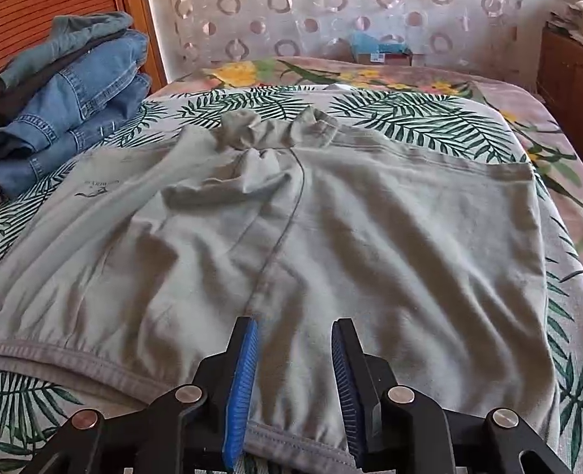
Estimate the distance between the camera and point 227,448. Give it in inches. Format: JSON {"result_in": 2.6}
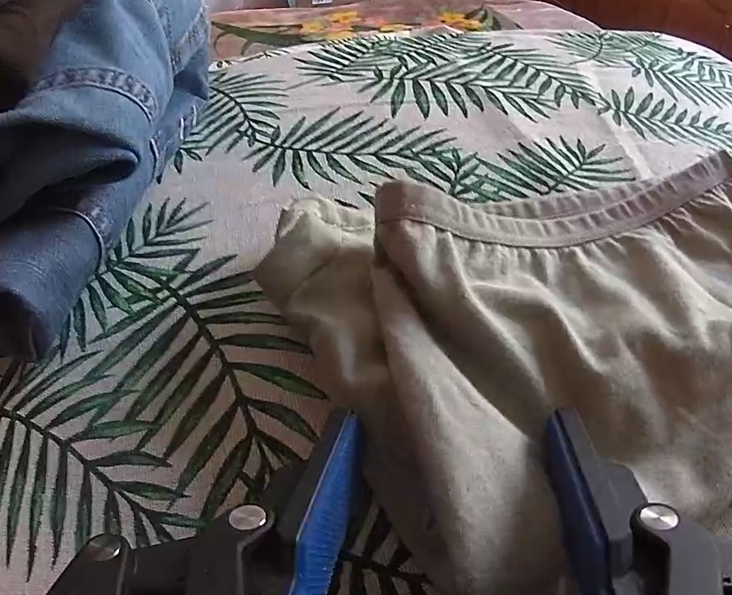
Estimate the distance between the camera and point 260,75. Give it in inches. Format: JSON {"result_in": 13.1}
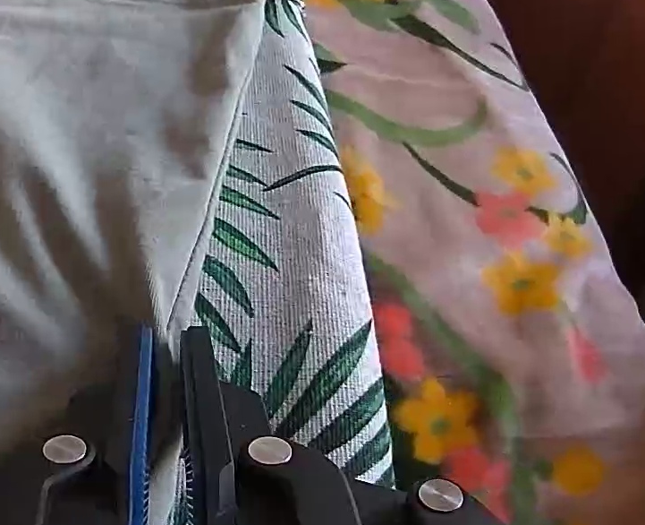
Estimate the distance between the camera and point 167,260. Give it in inches. Format: JSON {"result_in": 5.3}
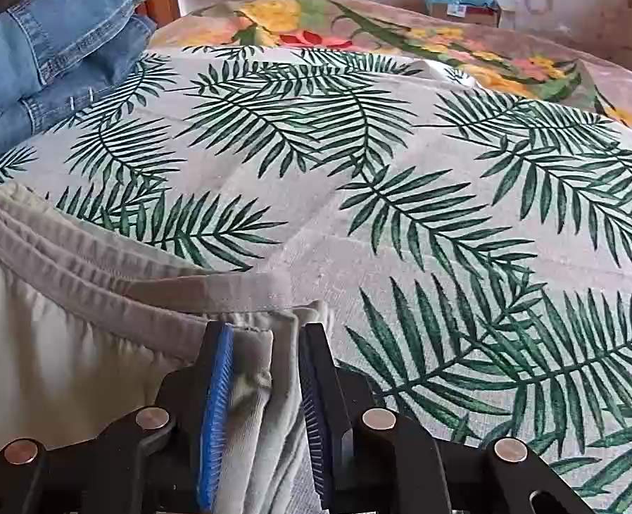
Estimate the distance between the camera and point 107,445. Give it in inches. Format: JSON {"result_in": 2.6}
